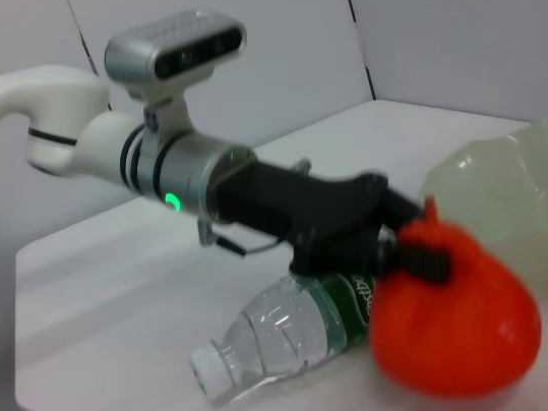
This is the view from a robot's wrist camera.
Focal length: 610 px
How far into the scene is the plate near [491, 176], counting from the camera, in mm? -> Roughly 526 mm.
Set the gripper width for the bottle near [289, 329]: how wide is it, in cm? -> 5.7 cm or so.
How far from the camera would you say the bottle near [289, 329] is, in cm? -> Roughly 39.7 cm from the viewpoint.
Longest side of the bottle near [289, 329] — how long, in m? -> close to 0.114 m
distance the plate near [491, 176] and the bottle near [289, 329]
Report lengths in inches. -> It comes to 9.6 in.
